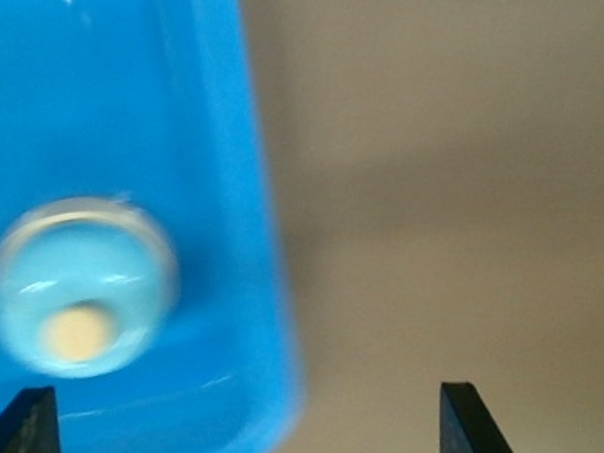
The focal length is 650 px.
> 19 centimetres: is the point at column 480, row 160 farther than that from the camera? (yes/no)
Yes.
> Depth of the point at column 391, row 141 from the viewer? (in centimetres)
~25.5 centimetres.
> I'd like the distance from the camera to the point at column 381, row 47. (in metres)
~0.237 metres.
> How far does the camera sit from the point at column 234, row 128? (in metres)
~0.211 metres.
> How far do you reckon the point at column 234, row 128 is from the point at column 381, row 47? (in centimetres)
~6.7 centimetres.
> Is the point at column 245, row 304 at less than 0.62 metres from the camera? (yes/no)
Yes.
